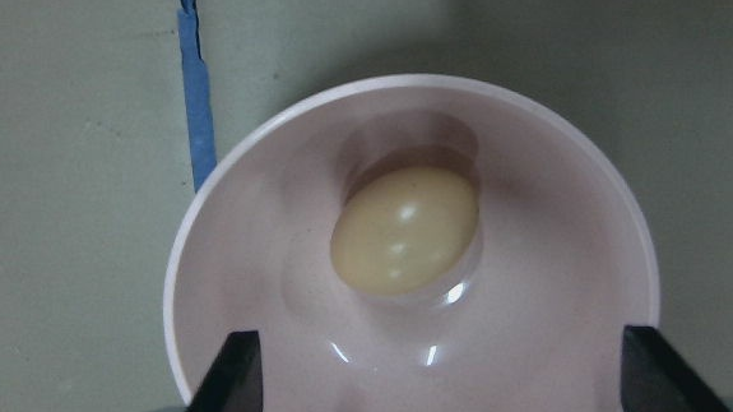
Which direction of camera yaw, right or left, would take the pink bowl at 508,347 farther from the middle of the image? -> left
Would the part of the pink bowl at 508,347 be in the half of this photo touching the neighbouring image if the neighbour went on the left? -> no
